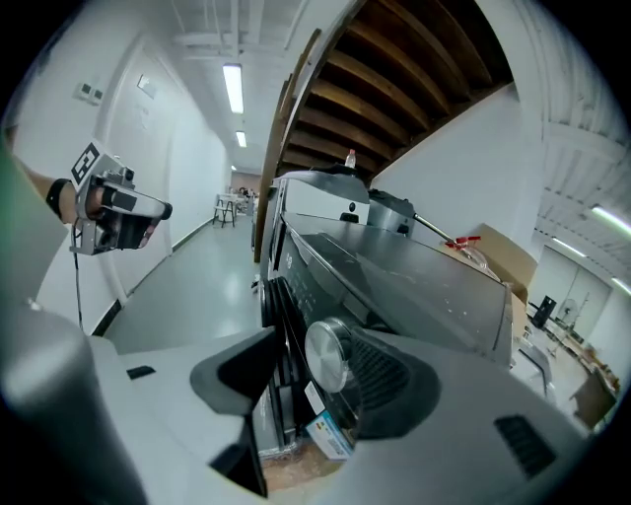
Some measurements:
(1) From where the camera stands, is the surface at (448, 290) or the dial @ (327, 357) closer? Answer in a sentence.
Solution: The dial @ (327, 357) is closest.
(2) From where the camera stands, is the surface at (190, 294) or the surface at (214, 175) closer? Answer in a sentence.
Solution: The surface at (190, 294) is closest.
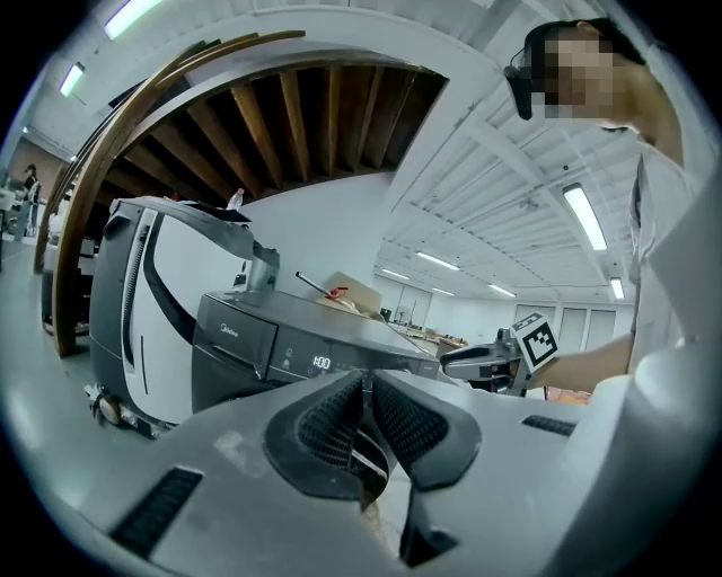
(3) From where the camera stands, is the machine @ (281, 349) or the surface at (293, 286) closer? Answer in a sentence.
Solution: The machine @ (281, 349) is closest.
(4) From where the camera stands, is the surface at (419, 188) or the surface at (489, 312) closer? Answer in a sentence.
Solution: The surface at (419, 188) is closest.
